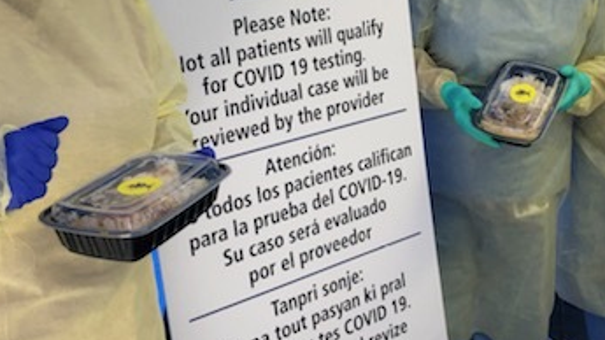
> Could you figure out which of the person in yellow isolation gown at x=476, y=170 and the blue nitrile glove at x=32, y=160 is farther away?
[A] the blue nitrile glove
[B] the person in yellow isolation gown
[B]
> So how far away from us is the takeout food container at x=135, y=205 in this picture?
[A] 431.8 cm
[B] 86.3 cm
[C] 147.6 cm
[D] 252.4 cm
[C]
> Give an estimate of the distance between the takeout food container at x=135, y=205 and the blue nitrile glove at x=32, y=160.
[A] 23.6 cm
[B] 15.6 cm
[B]
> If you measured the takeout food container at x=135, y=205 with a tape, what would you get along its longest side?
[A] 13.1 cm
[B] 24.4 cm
[B]
